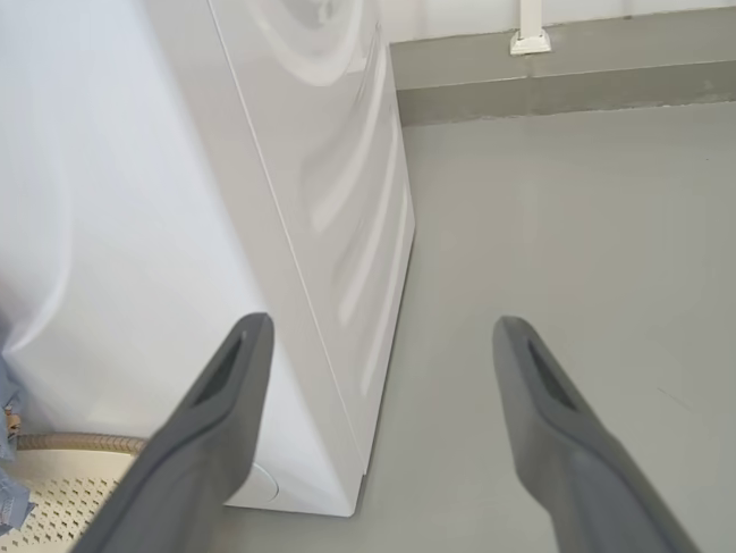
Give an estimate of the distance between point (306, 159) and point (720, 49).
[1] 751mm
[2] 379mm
[1] 751mm
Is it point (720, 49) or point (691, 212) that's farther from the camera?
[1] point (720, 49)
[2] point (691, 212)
[1] point (720, 49)
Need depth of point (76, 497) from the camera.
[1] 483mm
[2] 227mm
[1] 483mm
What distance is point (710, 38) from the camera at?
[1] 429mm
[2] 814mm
[2] 814mm
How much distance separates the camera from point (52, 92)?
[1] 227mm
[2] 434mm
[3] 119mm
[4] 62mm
[1] 227mm
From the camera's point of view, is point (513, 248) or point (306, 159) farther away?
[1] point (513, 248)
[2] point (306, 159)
[1] point (513, 248)
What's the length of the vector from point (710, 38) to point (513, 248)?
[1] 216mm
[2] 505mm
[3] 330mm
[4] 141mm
[2] 505mm
